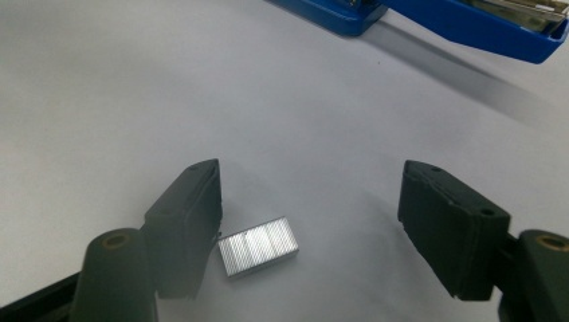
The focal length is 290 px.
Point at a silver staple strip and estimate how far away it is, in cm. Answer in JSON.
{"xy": [262, 244], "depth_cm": 9.7}
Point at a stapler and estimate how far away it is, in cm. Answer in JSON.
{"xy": [514, 28], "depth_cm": 12.4}
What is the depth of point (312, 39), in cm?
16.2
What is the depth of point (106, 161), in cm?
11.4
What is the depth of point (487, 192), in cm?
11.9
